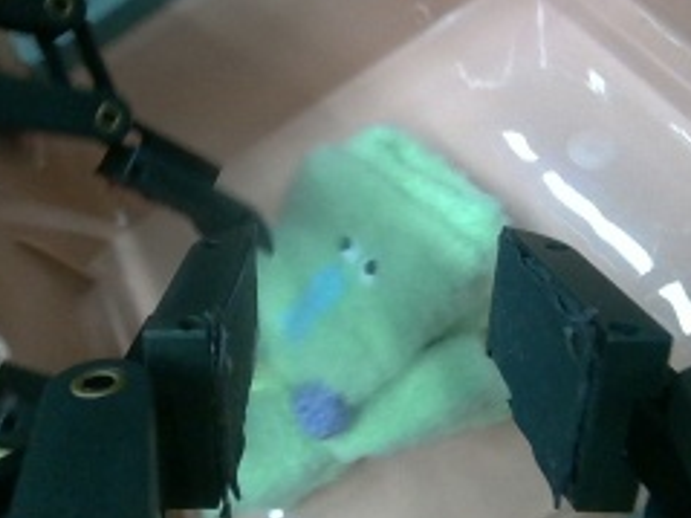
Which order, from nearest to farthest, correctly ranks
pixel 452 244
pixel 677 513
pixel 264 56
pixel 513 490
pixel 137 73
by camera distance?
pixel 677 513 < pixel 452 244 < pixel 513 490 < pixel 137 73 < pixel 264 56

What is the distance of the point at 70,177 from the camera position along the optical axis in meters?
0.227

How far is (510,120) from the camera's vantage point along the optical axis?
9.17 inches

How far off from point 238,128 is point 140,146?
4.55 inches

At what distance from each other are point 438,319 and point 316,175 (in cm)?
5.8

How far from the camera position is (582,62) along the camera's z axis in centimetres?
23.4

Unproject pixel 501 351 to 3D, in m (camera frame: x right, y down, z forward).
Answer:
(0.025, 0.015, 0.103)

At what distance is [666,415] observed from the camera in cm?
7.1

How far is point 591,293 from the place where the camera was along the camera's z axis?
81 millimetres

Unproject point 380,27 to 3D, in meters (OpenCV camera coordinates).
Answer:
(0.013, -0.090, 0.245)

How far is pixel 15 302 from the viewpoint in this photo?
21.7cm

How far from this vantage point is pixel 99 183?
235 millimetres

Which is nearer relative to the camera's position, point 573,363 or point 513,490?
point 573,363

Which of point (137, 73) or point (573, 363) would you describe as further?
point (137, 73)

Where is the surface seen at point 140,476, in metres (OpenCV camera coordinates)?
(-0.018, 0.019, 0.055)

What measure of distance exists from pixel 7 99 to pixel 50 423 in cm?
7.5

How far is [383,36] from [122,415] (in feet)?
0.711

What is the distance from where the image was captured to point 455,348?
0.546 ft

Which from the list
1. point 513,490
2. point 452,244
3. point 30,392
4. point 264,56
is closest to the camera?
point 30,392

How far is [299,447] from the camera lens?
168mm

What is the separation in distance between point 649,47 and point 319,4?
119 millimetres

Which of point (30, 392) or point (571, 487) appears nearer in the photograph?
point (571, 487)

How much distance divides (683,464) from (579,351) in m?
0.017
